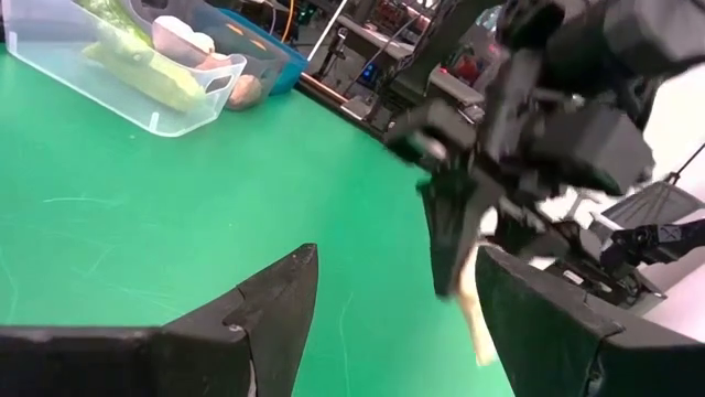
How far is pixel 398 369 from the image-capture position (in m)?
0.29

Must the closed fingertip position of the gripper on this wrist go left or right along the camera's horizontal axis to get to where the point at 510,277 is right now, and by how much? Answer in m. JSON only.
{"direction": "right", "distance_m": 0.026}

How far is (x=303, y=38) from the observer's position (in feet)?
10.51

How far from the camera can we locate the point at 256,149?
454 millimetres

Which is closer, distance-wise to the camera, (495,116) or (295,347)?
(295,347)

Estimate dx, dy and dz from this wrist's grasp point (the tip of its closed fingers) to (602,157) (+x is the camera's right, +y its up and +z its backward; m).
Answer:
(0.127, 0.044, -0.087)

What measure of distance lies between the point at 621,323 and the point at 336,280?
28.7 cm

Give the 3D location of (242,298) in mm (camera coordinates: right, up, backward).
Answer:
(-23, -19, -72)

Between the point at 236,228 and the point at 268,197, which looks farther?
the point at 268,197

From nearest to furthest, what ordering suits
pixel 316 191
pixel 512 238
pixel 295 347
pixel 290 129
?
1. pixel 295 347
2. pixel 512 238
3. pixel 316 191
4. pixel 290 129

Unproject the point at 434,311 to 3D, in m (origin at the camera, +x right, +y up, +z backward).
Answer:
(0.083, -0.115, -0.375)

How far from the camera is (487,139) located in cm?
21.3

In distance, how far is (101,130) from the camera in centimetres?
32.9

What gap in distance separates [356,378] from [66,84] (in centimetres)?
39.4

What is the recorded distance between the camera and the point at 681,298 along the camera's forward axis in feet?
8.10

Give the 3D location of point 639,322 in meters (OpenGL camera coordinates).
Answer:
(0.050, -0.021, -0.062)

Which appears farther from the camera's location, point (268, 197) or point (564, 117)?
point (268, 197)

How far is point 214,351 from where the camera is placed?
0.05m

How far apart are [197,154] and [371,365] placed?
0.27 meters

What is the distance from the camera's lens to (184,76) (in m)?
0.33

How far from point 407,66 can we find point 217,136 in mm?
402

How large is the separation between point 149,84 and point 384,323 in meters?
0.32

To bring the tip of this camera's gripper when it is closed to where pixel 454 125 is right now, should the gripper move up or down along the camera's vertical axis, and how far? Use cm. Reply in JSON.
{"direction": "up", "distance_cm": 6.6}

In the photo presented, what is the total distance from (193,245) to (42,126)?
6.60 inches

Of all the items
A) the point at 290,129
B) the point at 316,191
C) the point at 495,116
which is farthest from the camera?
the point at 290,129

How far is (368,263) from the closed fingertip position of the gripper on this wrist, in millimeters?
279

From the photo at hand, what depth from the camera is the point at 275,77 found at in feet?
1.85
